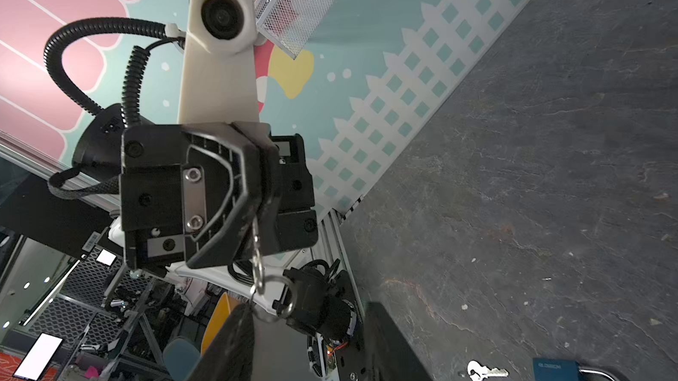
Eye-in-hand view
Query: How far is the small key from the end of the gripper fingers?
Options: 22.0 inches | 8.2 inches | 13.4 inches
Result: 13.4 inches
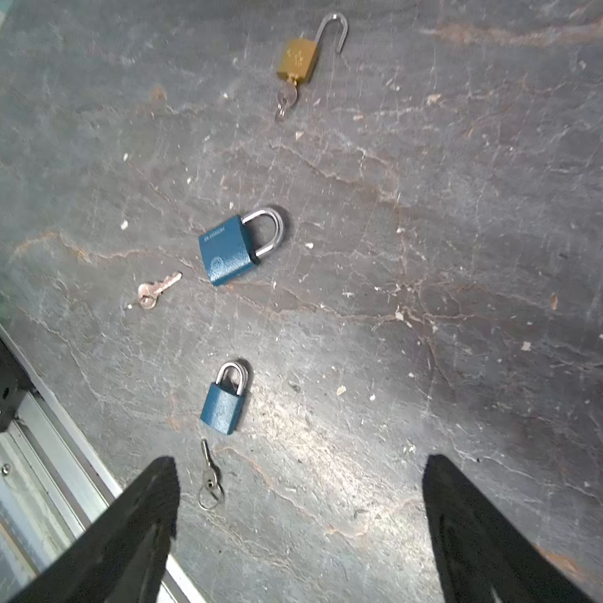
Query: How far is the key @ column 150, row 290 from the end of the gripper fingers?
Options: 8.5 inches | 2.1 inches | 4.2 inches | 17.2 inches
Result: 8.5 inches
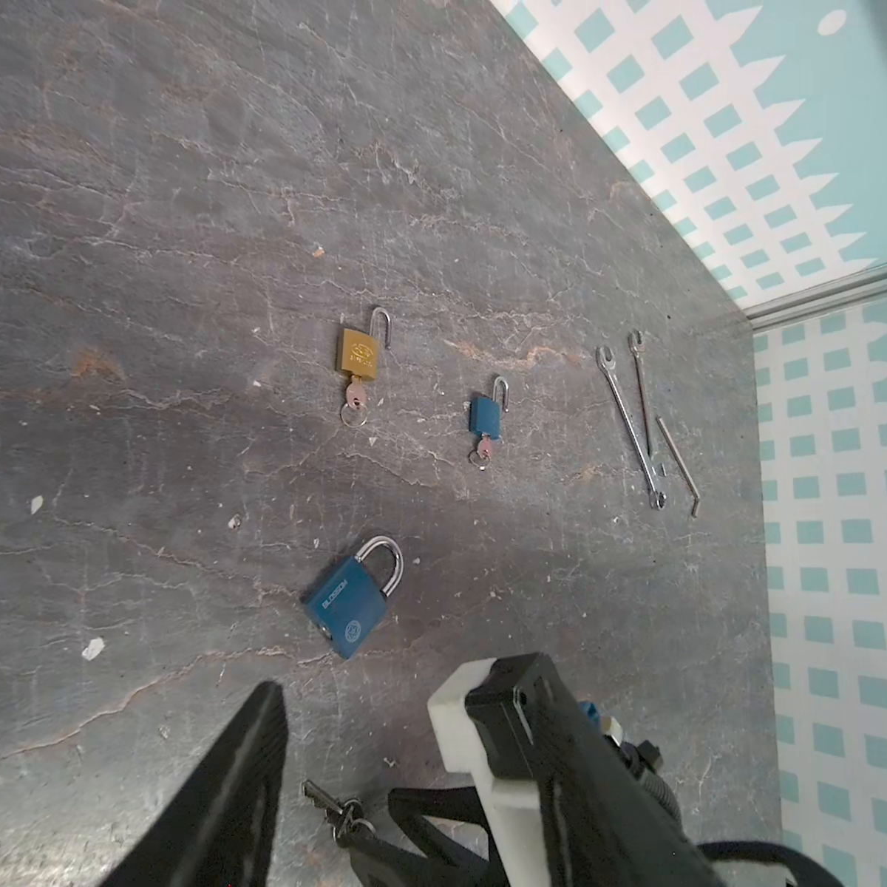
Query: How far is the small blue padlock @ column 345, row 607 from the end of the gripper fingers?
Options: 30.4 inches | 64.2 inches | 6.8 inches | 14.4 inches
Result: 6.8 inches
